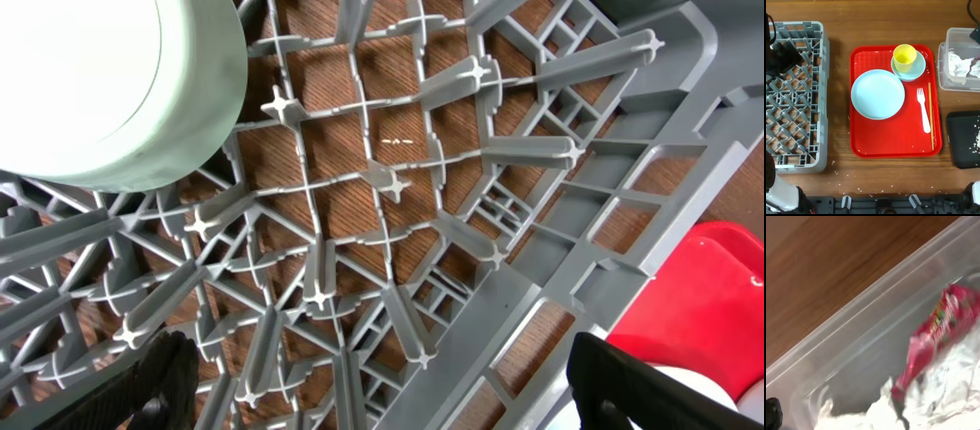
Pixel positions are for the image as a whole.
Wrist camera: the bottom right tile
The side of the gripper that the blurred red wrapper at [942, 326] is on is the right.
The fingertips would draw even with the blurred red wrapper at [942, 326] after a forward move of 110 millimetres.
